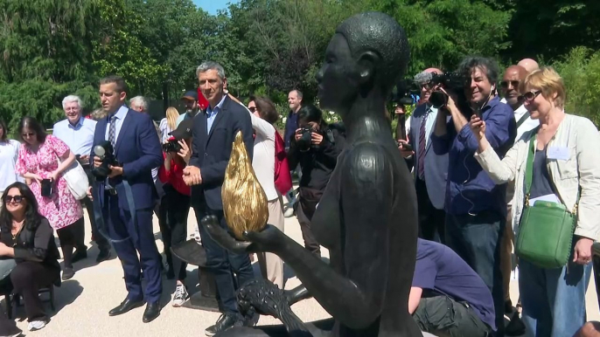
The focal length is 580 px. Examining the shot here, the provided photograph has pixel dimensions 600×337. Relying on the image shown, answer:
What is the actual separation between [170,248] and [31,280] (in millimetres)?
1373

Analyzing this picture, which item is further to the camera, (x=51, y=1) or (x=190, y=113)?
(x=51, y=1)

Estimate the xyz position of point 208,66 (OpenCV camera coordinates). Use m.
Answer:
(-0.74, -0.82, 4.71)

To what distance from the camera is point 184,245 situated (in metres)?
5.68

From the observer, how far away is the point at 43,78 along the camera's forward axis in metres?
24.1

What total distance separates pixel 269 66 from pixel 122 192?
31.3 metres

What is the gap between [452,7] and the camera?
2212cm

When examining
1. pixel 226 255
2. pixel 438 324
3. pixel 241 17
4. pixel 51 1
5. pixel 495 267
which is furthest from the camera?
pixel 241 17

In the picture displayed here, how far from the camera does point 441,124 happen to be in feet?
14.0

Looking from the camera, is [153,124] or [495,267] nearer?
[495,267]

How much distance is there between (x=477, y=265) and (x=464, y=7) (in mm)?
20547

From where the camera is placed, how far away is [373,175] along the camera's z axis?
4.73 feet

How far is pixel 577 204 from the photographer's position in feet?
10.9

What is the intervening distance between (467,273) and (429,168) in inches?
51.8

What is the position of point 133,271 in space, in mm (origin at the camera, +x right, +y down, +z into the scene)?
(-1570, 976, 5484)

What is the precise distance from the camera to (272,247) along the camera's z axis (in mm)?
1447

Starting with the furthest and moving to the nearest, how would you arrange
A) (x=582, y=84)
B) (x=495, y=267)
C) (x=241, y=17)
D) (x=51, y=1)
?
(x=241, y=17)
(x=51, y=1)
(x=582, y=84)
(x=495, y=267)

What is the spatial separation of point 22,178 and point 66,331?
2.32 metres

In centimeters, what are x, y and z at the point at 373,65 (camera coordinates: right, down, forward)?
(19, -27, 155)

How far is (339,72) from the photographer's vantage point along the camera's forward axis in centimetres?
156

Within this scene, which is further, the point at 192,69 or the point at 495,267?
the point at 192,69

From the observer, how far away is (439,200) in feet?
14.8

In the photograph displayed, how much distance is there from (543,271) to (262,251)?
2.63 m
